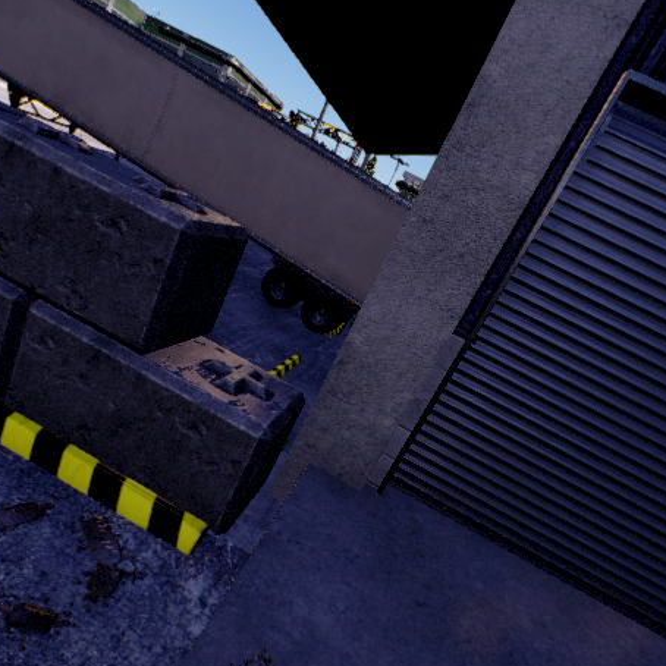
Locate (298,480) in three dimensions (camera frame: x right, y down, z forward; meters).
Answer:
(-0.27, 1.17, 3.60)

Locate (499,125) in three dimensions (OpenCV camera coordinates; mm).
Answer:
(1102, -1359, 3237)

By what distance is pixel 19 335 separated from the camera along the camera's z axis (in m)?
3.44

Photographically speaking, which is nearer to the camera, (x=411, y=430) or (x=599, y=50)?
(x=599, y=50)

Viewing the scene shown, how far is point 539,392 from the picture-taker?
149 inches

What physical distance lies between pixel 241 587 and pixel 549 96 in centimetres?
351

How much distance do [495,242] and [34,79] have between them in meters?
14.6

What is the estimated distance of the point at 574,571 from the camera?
12.9 feet

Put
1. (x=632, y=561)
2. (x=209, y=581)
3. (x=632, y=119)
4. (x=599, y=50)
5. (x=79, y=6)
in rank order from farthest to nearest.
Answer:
(x=79, y=6), (x=632, y=561), (x=632, y=119), (x=599, y=50), (x=209, y=581)

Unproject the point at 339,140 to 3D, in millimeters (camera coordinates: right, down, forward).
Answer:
(654, -19438, 49662)

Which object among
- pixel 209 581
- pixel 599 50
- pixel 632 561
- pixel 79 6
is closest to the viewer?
pixel 209 581

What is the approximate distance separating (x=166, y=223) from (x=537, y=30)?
2622mm

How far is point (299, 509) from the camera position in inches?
128

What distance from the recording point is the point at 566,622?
11.3 feet

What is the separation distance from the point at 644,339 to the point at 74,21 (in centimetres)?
1495

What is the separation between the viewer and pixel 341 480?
3875mm

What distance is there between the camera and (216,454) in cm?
317

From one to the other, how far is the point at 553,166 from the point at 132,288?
299cm

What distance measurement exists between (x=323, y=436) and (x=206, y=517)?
1112mm

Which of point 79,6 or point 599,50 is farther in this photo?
point 79,6

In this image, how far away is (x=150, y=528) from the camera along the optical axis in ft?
9.75

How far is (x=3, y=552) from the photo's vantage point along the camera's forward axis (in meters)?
2.42

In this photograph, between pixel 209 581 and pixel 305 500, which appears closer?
pixel 209 581
